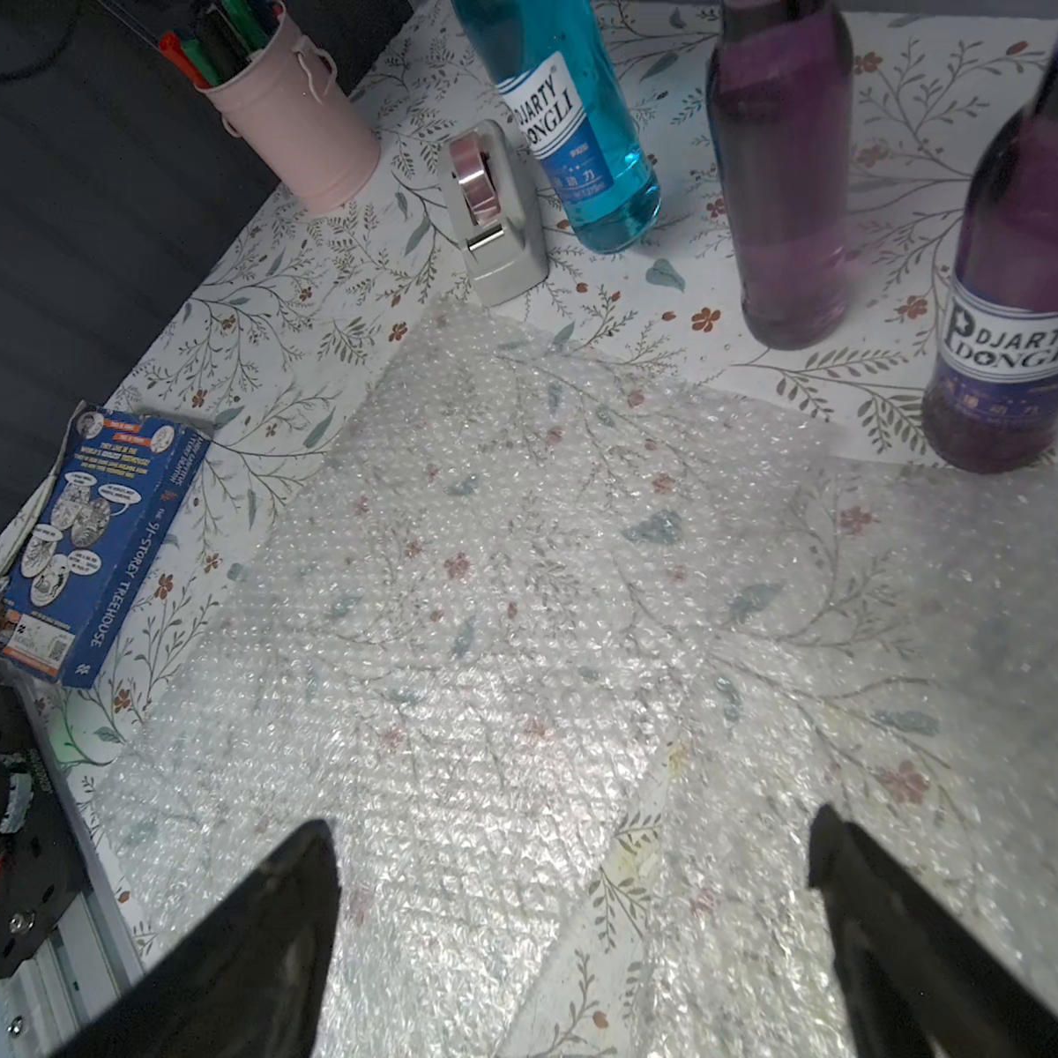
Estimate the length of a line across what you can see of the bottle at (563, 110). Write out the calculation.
Physical size ≈ 4.9 cm
Edges: (523, 132), (617, 82)
Apparent size = √((617 - 523)² + (132 - 82)²) = 106 px
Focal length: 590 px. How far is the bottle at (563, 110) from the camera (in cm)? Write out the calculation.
Depth = focal length × physical size / apparent size = 590 × 4.9 / 106 = 27.3 cm
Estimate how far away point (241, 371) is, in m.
0.51
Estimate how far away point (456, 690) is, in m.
0.32
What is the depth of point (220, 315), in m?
0.55
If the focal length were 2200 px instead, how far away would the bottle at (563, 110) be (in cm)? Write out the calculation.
Depth = focal length × physical size / apparent size = 2200 × 4.9 / 106 = 101.7 cm
